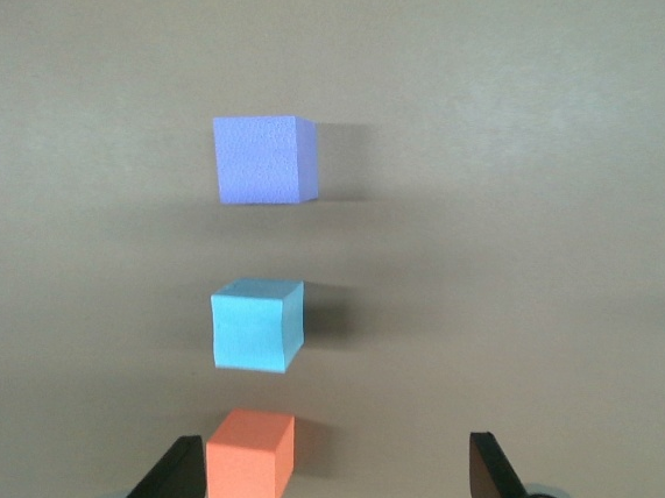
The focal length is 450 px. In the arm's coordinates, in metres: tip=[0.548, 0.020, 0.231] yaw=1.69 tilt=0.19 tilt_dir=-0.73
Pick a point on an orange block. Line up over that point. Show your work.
Orange block: pixel (252, 446)
Where the gripper would land: (391, 282)
Gap right in the image: about -0.116 m
Gap up in the image: about -0.138 m
Image right, in the arm's axes = (cos(yaw), sin(yaw)) = (cos(1.69), sin(1.69)) = (-0.119, 0.993)
Image up, in the arm's axes = (-sin(yaw), cos(yaw)) = (-0.993, -0.119)
Move = gap right * image right + gap up * image up = -0.116 * (-0.119, 0.993) + (-0.138) * (-0.993, -0.119) = (0.151, -0.099) m
Goal = tip + move = (0.548, 0.020) + (0.151, -0.099) = (0.699, -0.079) m
Length of the move = sqrt(0.151^2 + (-0.099)^2) = 0.181 m
Already lined up (within 0.02 m)? 0.181 >= 0.02, so no
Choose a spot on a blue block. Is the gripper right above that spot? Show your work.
Blue block: pixel (256, 312)
Where the gripper would land: (391, 282)
Gap right in the image: about -0.097 m
Gap up in the image: about -0.010 m
Image right, in the arm's axes = (cos(yaw), sin(yaw)) = (cos(1.69), sin(1.69)) = (-0.119, 0.993)
Image up, in the arm's axes = (-sin(yaw), cos(yaw)) = (-0.993, -0.119)
Move = gap right * image right + gap up * image up = -0.097 * (-0.119, 0.993) + (-0.010) * (-0.993, -0.119) = (0.021, -0.095) m
Goal = tip + move = (0.548, 0.020) + (0.021, -0.095) = (0.569, -0.075) m
Length of the move = sqrt(0.021^2 + (-0.095)^2) = 0.097 m
Lined up (within 0.02 m)? 0.097 >= 0.02, so no
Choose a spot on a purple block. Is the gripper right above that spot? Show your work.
Purple block: pixel (267, 154)
Where the gripper would land: (391, 282)
Gap right in the image: about -0.082 m
Gap up in the image: about 0.106 m
Image right, in the arm's axes = (cos(yaw), sin(yaw)) = (cos(1.69), sin(1.69)) = (-0.119, 0.993)
Image up, in the arm's axes = (-sin(yaw), cos(yaw)) = (-0.993, -0.119)
Move = gap right * image right + gap up * image up = -0.082 * (-0.119, 0.993) + 0.106 * (-0.993, -0.119) = (-0.095, -0.094) m
Goal = tip + move = (0.548, 0.020) + (-0.095, -0.094) = (0.453, -0.074) m
Length of the move = sqrt((-0.095)^2 + (-0.094)^2) = 0.134 m
Lined up (within 0.02 m)? 0.134 >= 0.02, so no
